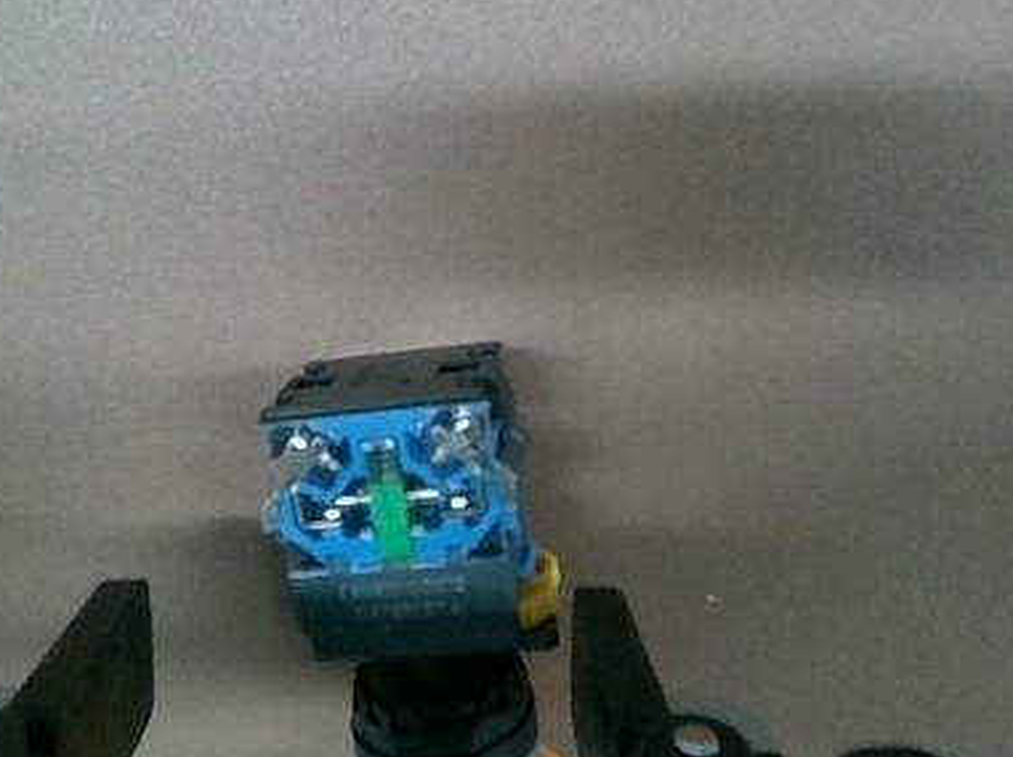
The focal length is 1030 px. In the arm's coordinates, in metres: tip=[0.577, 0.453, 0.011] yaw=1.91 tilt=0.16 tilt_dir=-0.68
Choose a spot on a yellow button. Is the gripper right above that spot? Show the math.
Yellow button: at (405, 588)
Spot straight below the gripper: (367, 633)
Offset right in the picture: about 0.010 m
Offset up in the picture: about 0.019 m
Picture right, in the arm's axes = (cos(yaw), sin(yaw)) = (cos(1.91), sin(1.91)) = (-0.333, 0.943)
Picture up, in the arm's axes = (-sin(yaw), cos(yaw)) = (-0.943, -0.333)
Move = offset right * picture right + offset up * picture up = 0.010 * (-0.333, 0.943) + 0.019 * (-0.943, -0.333) = (-0.021, 0.003) m
Goal = tip + move = (0.577, 0.453) + (-0.021, 0.003) = (0.556, 0.456) m
Length of the move = sqrt((-0.021)^2 + 0.003^2) = 0.021 m
Lined up (within 0.02 m)? 0.021 >= 0.02, so no
